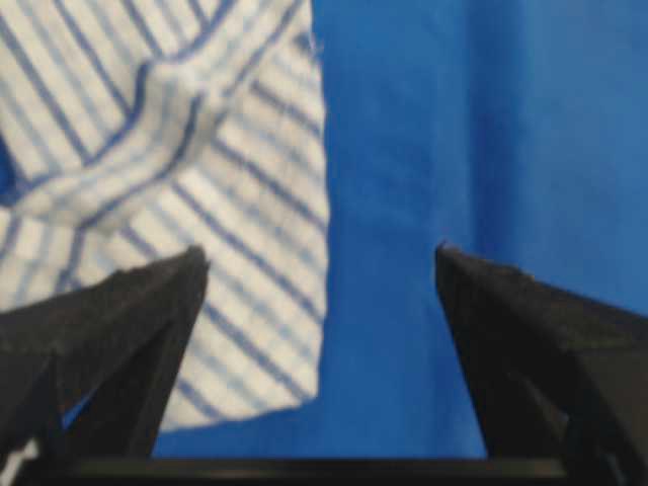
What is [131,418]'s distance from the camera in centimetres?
12.8

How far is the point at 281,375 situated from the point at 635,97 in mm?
218

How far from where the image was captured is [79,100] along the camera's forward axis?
0.910 feet

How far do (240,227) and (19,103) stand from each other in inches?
4.22

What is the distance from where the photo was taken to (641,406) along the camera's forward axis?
8.7 cm

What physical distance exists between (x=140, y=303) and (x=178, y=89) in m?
0.180

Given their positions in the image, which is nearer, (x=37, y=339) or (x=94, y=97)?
(x=37, y=339)

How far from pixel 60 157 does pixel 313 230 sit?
11.1cm

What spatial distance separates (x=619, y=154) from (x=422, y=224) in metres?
0.103

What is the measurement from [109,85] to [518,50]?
0.195 metres

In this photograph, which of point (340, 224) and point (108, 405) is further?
point (340, 224)

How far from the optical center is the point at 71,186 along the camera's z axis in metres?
0.267

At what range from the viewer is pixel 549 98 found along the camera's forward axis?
1.016 ft

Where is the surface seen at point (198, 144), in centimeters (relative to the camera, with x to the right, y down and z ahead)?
(-4.9, -4.0, 27.7)

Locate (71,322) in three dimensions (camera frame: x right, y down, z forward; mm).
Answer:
(-40, 14, 106)

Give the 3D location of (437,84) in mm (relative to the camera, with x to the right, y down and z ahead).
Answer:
(60, -74, 308)

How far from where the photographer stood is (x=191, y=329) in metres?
0.156

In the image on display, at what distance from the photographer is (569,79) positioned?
0.314m

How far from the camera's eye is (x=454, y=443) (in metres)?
0.263

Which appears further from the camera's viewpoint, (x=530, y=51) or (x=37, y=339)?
(x=530, y=51)

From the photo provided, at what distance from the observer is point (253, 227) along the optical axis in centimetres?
26.4
